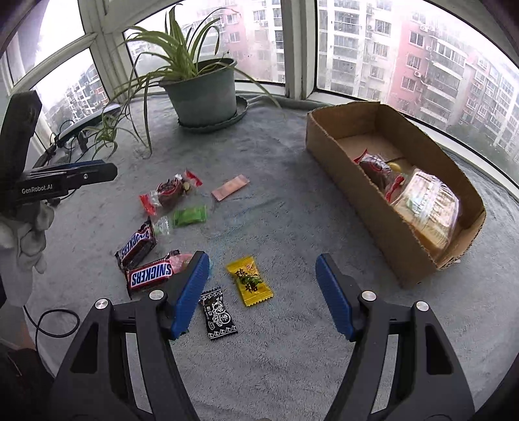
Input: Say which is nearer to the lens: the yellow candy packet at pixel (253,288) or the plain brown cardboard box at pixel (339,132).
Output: The closer one is the yellow candy packet.
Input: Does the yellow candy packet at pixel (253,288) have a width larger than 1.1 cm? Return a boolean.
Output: True
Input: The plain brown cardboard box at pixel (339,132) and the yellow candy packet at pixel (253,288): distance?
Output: Somewhere around 267 mm.
